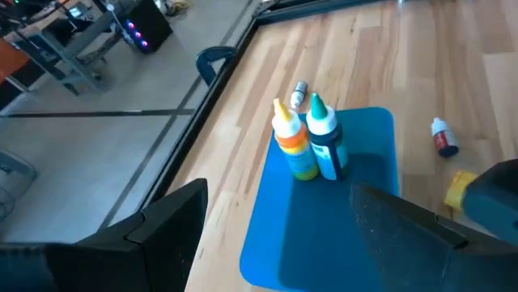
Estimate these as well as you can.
The fingertips would draw even with the yellow-tipped bottle near x=292, y=139 after a forward move of 155 millimetres.
With respect to the fingers, the yellow-tipped bottle near x=292, y=139 is located on the right.
